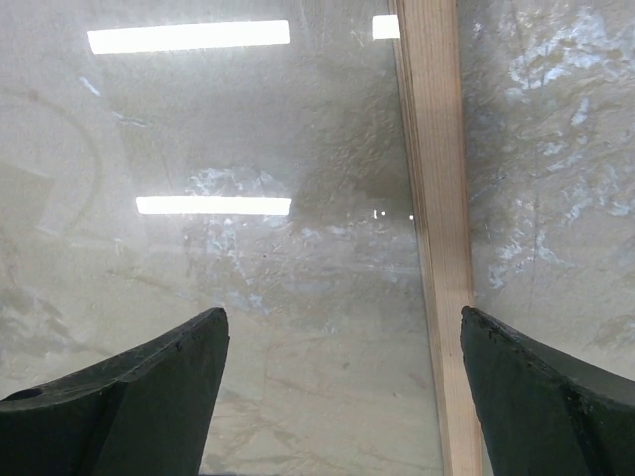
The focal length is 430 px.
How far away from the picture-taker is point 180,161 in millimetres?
183

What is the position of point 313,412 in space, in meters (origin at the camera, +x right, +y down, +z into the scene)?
(-0.002, 0.096, 0.237)

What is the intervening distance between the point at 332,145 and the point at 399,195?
0.107 feet

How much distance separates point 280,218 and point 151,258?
7.0cm

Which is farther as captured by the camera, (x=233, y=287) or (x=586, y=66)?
(x=233, y=287)

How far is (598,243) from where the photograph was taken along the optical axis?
0.16m

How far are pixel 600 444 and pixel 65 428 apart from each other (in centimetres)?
8.2

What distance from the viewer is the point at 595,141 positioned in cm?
14.4

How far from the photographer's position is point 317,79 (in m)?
0.15

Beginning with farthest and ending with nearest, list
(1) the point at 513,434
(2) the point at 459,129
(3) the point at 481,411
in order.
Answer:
1. (2) the point at 459,129
2. (3) the point at 481,411
3. (1) the point at 513,434

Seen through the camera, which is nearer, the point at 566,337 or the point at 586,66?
the point at 586,66

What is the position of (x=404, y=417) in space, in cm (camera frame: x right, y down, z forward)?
(4.6, 9.6, 22.5)

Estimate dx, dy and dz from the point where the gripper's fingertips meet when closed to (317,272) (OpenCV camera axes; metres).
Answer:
(-0.009, -0.013, 0.046)

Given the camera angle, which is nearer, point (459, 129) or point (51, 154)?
point (459, 129)

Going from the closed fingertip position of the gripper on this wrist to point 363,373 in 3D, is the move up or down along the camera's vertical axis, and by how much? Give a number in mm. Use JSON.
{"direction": "down", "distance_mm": 40}

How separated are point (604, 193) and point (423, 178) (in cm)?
6.7

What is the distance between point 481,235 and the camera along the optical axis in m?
0.17

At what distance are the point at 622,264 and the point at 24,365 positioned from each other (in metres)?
0.32

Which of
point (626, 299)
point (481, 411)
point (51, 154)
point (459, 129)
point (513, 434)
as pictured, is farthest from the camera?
point (51, 154)

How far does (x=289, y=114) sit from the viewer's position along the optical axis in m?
0.16

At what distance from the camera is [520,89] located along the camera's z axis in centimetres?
14.2

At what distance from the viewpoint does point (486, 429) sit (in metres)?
0.12

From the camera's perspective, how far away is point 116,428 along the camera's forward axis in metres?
0.08

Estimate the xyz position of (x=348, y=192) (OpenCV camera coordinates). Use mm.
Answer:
(13, -18, 173)

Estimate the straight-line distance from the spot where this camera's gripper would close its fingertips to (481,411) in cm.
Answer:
5.2

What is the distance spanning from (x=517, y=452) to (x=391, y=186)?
0.334 feet

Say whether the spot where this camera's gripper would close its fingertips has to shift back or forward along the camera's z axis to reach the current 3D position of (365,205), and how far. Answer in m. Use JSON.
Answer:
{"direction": "forward", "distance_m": 0.026}
